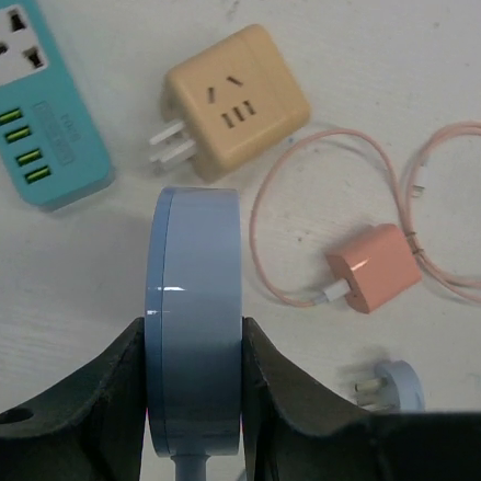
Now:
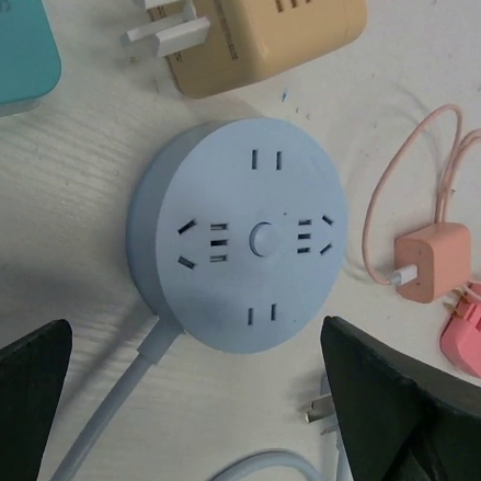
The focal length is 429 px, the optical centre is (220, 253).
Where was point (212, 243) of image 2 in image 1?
hidden
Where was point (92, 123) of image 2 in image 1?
[145, 188]
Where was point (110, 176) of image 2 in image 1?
hidden
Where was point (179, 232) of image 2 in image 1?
hidden
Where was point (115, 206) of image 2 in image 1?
hidden
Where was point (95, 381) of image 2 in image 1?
hidden
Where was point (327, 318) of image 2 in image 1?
on the gripper
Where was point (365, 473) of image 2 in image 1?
on the gripper
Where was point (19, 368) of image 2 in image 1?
on the gripper
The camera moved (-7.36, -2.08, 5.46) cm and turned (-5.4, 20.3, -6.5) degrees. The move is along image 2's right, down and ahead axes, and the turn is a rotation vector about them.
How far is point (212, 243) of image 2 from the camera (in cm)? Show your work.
Match in image 1: hidden, so can't triangulate
Depth by eye ≈ 16.6 cm
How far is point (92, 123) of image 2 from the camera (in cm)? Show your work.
Match in image 1: (145, 188)
Lens distortion: small
Without the rotation = (145, 188) rotated by (5.4, -20.3, 6.5) degrees = (-21, 114)
Disparity in x = -21 - 92 = -113 px
Pixels from centre = -21 - 220 = -241 px
Depth = (focal length × move right - pixels from centre × move ahead) / disparity = (429 × (-7.36) - (-241) × 5.46) / (-113) = (-3157.44 - (-1315.86)) / (-113) = -1841.58 / (-113) = 16.3 cm
